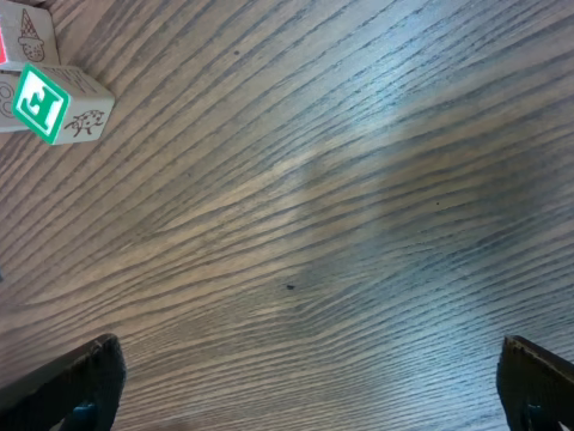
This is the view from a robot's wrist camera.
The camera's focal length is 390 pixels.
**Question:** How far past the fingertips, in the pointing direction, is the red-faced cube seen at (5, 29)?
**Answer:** 0.133 m.

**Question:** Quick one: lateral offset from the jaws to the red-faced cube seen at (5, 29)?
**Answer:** 0.147 m left.

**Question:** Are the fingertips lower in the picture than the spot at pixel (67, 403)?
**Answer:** No.

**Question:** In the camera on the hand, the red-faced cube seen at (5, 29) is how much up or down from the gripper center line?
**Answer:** 0.075 m up.

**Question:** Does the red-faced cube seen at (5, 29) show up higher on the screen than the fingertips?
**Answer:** Yes.

